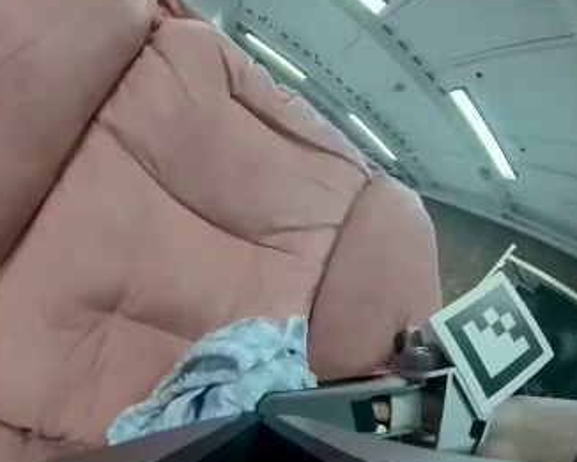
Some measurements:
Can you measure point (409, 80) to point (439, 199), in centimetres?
232.9 centimetres.

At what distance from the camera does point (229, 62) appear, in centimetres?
31.0 centimetres.

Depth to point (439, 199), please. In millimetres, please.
4759 millimetres.

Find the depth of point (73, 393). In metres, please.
0.173 metres.

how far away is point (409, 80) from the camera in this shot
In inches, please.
128.6 inches.

